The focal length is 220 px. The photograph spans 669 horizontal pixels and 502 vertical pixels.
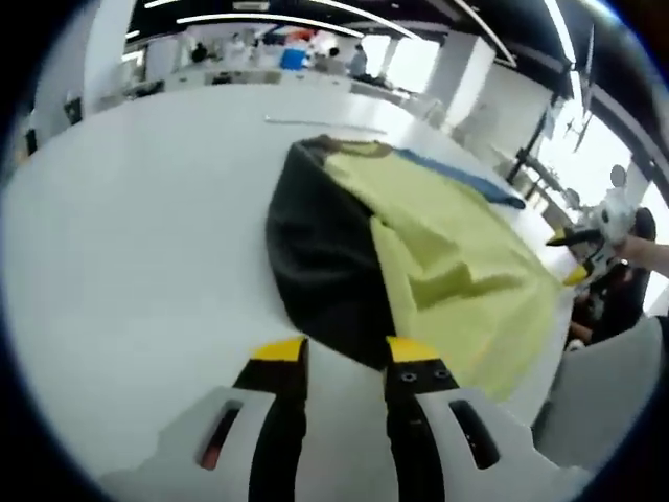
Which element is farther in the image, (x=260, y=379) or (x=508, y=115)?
(x=508, y=115)

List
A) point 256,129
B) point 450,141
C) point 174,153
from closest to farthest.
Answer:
1. point 174,153
2. point 256,129
3. point 450,141

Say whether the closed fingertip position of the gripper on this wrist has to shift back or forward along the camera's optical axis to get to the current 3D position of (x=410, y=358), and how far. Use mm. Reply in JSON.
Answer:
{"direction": "back", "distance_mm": 40}

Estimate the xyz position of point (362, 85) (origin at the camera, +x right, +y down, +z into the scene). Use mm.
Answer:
(217, -1840, 2047)

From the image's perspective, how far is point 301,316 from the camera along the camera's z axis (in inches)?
5.30

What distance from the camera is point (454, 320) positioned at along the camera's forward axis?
0.514ft

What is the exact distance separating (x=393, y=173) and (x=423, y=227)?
16.3cm

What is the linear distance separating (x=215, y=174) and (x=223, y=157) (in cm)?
4.4

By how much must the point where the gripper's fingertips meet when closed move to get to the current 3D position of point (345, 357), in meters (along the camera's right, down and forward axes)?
(0.004, 0.017, 0.001)

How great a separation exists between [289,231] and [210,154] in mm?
188

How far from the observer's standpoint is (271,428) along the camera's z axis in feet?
0.159

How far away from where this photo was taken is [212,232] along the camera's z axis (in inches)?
6.25

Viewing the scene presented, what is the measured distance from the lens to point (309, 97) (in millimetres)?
600

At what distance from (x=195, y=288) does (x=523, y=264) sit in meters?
0.395

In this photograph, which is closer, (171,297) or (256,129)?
(171,297)

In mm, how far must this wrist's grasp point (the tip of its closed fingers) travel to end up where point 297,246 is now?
68

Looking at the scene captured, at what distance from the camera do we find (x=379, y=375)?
0.121m

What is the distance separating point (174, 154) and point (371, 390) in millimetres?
348

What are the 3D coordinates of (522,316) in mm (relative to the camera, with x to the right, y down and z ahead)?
(204, 79, 183)

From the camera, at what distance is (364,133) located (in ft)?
1.414

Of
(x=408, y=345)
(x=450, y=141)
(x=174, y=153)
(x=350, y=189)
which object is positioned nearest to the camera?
(x=408, y=345)

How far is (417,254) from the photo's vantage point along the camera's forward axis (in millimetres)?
168

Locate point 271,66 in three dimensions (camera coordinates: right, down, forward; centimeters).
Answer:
(-72.2, -180.8, 159.7)

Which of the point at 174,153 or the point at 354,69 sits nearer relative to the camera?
the point at 174,153

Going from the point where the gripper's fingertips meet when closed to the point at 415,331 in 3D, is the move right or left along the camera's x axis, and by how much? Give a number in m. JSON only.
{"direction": "right", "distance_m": 0.051}

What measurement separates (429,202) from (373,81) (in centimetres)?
269.3

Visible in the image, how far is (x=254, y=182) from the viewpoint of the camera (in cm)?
21.6
